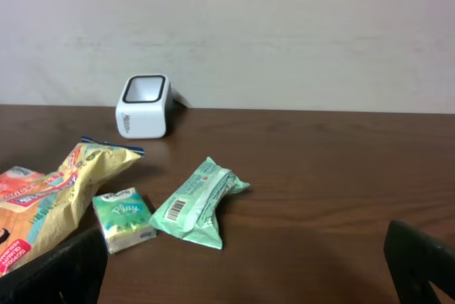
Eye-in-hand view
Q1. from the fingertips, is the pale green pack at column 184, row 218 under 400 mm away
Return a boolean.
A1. True

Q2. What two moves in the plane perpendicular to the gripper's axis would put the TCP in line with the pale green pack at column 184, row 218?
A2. 61 mm to the left, 115 mm down

